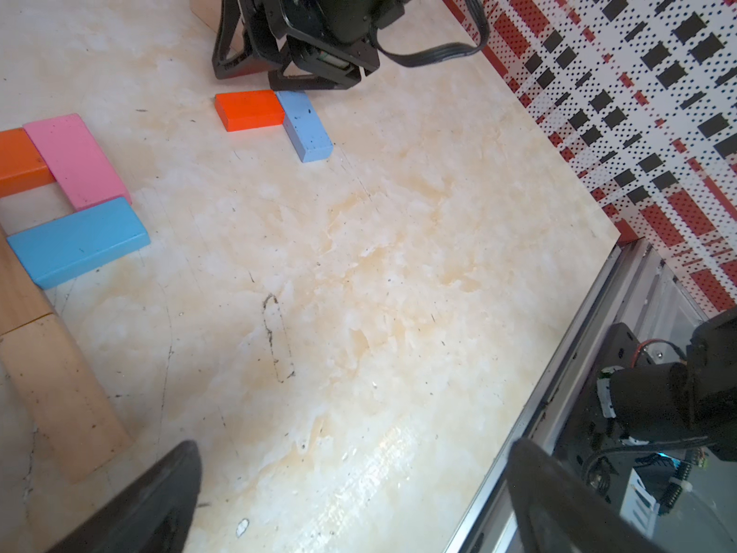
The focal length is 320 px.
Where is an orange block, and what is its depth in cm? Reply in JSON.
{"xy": [247, 110], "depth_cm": 25.7}
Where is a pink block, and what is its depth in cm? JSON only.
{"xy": [74, 157], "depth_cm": 19.1}
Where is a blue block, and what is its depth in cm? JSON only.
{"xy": [74, 243], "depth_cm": 17.7}
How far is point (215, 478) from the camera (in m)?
0.177
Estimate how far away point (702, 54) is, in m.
0.378
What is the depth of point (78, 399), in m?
0.155
